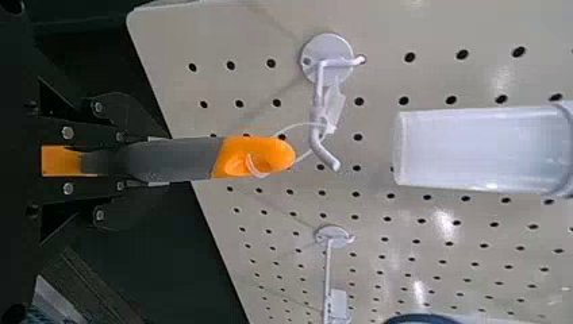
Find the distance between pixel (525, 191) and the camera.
10.5 cm

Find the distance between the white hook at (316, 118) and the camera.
13.2 cm

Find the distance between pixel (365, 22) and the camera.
17.0 cm

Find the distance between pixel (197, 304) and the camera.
49.3 cm

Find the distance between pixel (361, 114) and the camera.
20.6 cm

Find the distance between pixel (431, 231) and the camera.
26.4 cm

